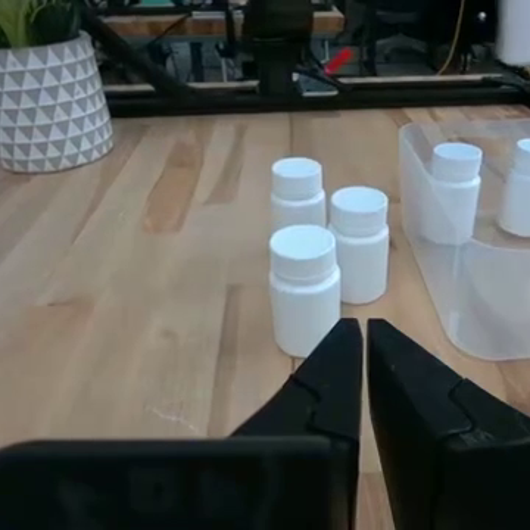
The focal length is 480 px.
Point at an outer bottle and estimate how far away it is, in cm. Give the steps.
Pixel: (357, 203)
Opposite edges: (358, 187), (363, 302)
Size in the image = sqrt((363 - 358)^2 + (302 - 187)^2) = 115 px
Actual size ≈ 7.6 cm
Distance from the camera = focal length * actual size / size in the image = 480 * 7.6 / 115 = 31.7 cm
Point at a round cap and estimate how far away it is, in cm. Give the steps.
Pixel: (295, 174)
Opposite edges: (273, 178), (321, 178)
Size in the image = 321 - 273 = 48 px
Actual size ≈ 3.4 cm
Distance from the camera = focal length * actual size / size in the image = 480 * 3.4 / 48 = 34.0 cm
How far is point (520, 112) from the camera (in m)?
0.694
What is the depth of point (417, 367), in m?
0.080
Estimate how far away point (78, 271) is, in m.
0.363
